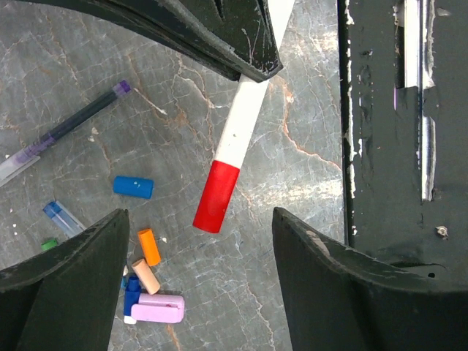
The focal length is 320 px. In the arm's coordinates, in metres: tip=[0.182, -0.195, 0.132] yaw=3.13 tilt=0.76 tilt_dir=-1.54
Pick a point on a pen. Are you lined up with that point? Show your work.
Pen: at (25, 157)
Going straight down, the gripper lands at: (199, 215)
Gap right in the picture ≈ -0.149 m
Gap up in the picture ≈ 0.021 m
Picture right, in the arm's axes = (cos(yaw), sin(yaw)) = (cos(3.13), sin(3.13)) = (-1.000, 0.012)
Picture up, in the arm's axes = (-sin(yaw), cos(yaw)) = (-0.012, -1.000)
Move = gap right × picture right + gap up × picture up = -0.149 × (-1.000, 0.012) + 0.021 × (-0.012, -1.000) = (0.149, -0.023) m
Target = tip + move = (0.182, -0.195) + (0.149, -0.023) = (0.331, -0.218) m
Distance to move = √(0.149² + (-0.023)²) = 0.151 m
Lined up (within 0.02 m)? 0.151 ≥ 0.02, so no
